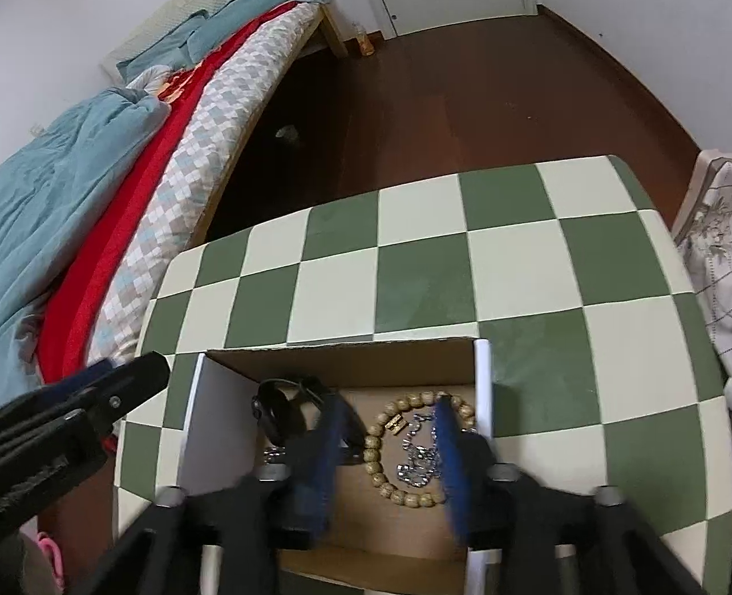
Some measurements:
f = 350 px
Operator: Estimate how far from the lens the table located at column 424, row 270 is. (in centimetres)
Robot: 27 centimeters.
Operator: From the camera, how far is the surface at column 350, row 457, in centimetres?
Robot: 21 centimeters.
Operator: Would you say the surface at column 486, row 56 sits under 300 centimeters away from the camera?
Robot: Yes.
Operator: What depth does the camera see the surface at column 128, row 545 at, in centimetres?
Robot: 4 centimeters.
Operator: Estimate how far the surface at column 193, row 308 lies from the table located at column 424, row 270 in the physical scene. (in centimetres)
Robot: 25 centimeters.
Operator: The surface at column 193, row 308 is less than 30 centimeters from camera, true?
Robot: No.
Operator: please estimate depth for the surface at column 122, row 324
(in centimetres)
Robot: 41 centimeters.
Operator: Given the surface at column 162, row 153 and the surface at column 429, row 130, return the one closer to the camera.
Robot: The surface at column 162, row 153.
